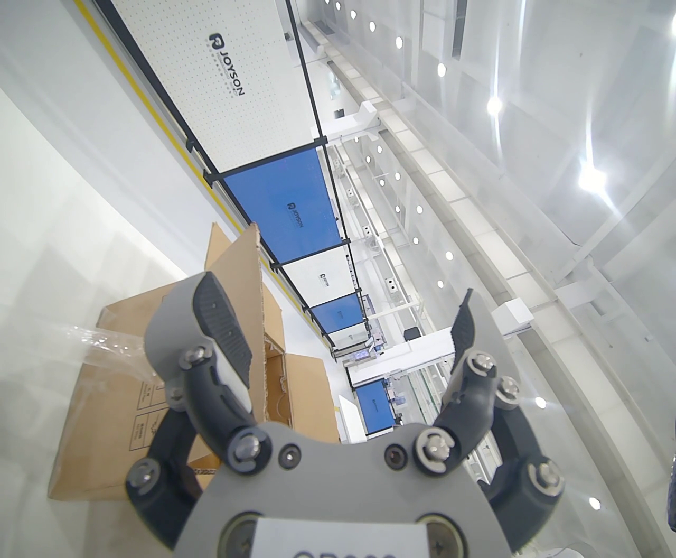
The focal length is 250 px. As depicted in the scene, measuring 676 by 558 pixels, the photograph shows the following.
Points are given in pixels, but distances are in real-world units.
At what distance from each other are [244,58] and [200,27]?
30.6cm

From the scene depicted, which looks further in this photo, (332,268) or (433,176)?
(433,176)

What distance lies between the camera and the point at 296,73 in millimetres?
1908

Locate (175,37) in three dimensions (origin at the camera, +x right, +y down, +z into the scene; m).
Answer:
(-1.120, -1.586, 1.522)

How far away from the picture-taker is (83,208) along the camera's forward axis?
360 millimetres

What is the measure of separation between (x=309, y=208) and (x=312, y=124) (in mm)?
939

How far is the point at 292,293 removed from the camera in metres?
4.28

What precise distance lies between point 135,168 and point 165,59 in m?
0.88

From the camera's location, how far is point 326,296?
459.1cm

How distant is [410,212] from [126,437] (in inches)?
409.78

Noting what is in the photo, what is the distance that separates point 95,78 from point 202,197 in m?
1.00

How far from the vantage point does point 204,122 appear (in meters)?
1.97

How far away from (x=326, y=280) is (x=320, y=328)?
68.53 inches

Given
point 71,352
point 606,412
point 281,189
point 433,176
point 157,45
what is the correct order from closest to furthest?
point 71,352 → point 157,45 → point 281,189 → point 606,412 → point 433,176

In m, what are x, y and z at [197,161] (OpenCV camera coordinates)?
(-1.337, -1.071, 2.235)

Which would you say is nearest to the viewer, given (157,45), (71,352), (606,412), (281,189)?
(71,352)

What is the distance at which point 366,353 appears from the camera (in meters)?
7.37

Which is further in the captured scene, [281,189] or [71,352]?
[281,189]

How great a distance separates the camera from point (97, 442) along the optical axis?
0.27 metres

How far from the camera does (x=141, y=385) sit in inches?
11.94

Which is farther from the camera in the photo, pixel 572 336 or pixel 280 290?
pixel 572 336

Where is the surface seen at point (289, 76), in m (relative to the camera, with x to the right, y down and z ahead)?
(-0.426, -1.562, 1.880)

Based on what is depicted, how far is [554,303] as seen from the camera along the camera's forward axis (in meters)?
6.49
